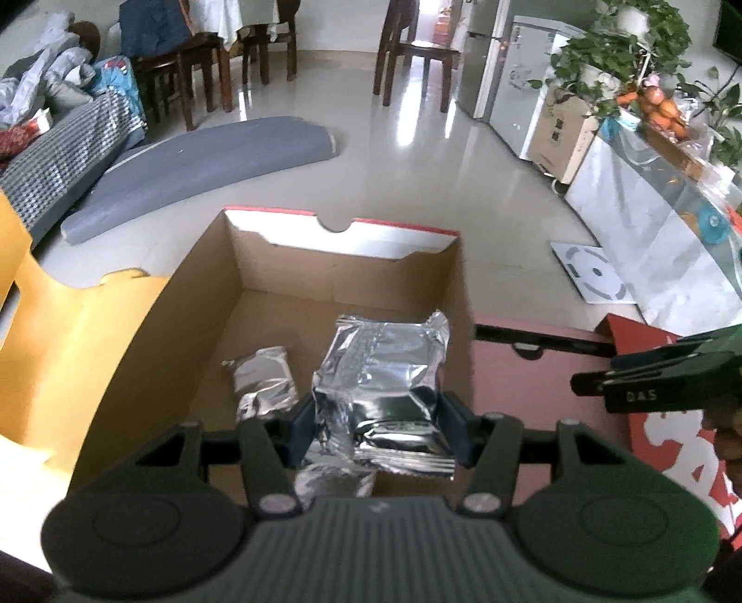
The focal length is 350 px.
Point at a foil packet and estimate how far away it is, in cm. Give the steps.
Location: (374, 386)
Opposite edges: (315, 399), (436, 394)
Apparent size = sqrt((436 - 315)**2 + (399 - 394)**2) = 121 px
Physical size ~ 5.0 cm
Depth = focal length * physical size / apparent size = 350 * 5.0 / 121 = 14.5 cm
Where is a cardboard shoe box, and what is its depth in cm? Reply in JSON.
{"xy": [568, 126], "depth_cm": 103.5}
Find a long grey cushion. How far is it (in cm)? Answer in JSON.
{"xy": [179, 168], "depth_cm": 92.7}
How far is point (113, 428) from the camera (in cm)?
17.9
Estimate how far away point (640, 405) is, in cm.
14.6
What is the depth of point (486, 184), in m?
1.197
